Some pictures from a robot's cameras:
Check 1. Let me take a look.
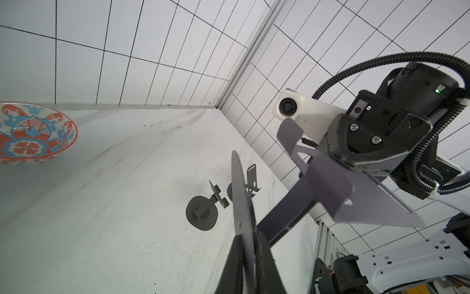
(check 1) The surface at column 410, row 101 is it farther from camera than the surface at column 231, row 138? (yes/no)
no
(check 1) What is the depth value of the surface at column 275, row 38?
691 millimetres
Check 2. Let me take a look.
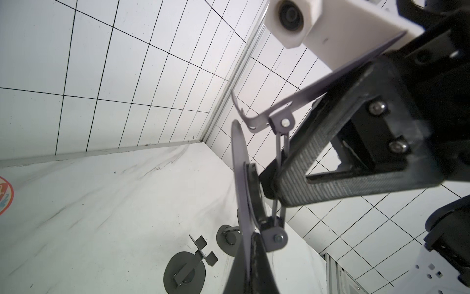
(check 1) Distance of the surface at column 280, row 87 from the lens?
716 millimetres
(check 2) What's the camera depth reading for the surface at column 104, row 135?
463 millimetres
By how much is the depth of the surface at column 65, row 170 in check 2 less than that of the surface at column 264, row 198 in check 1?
268 millimetres
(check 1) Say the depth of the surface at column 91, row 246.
264 millimetres
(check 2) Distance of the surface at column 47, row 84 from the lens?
325 millimetres
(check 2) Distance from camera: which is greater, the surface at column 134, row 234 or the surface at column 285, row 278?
the surface at column 285, row 278
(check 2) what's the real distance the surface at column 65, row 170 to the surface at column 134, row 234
193 millimetres
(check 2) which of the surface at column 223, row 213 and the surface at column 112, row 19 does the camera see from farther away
the surface at column 223, row 213
